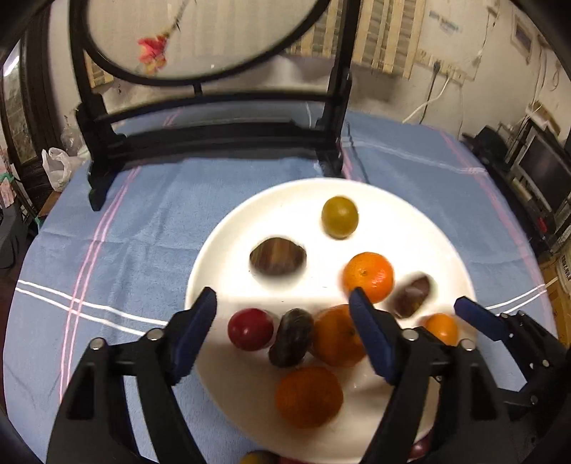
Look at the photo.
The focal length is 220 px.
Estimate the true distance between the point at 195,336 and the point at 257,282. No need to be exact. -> 0.10 m
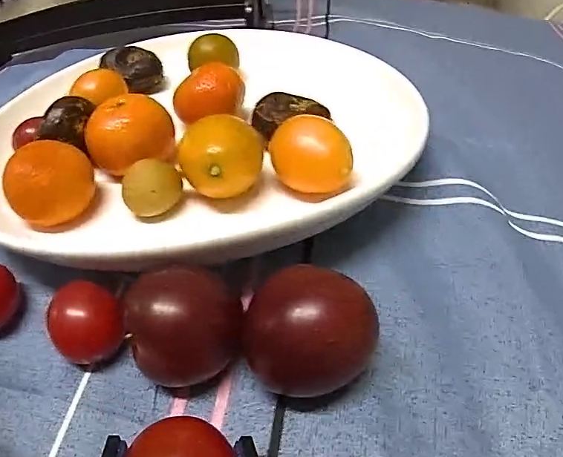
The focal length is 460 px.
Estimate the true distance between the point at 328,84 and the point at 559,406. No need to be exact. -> 0.23 m
